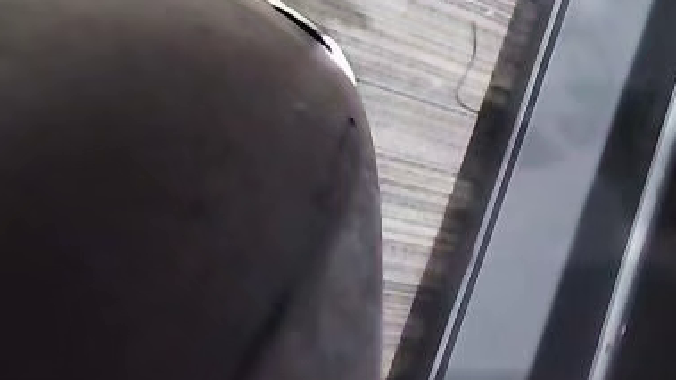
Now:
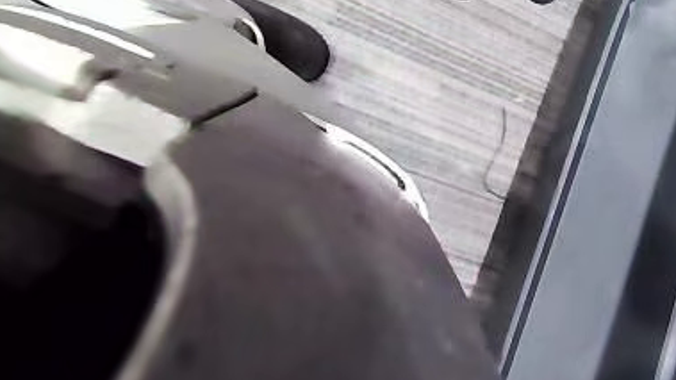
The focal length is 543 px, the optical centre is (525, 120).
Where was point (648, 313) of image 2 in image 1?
[615, 209]
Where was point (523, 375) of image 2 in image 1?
[498, 269]
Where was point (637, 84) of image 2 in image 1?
out of view
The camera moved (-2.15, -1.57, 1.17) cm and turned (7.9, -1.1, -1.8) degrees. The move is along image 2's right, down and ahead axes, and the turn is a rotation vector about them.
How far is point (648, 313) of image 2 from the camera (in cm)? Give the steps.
In image 1: (615, 209)
Lens distortion: small
With the camera's turn undone = (615, 209) rotated by (-7.9, 1.1, 1.8) degrees = (625, 292)
Disparity in x = 625 - 648 = -23 px
Pixels from centre = 625 - 525 = 100 px
Depth = (focal length * move right - pixels from centre * move ahead) / disparity = (543 * (-2.15) - 100 * 1.17) / (-23) = (-1167.45 - 117) / (-23) = -1284.45 / (-23) = 55.8 cm
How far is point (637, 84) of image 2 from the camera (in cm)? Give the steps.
In image 1: out of view, so can't triangulate
Depth: about 55.3 cm
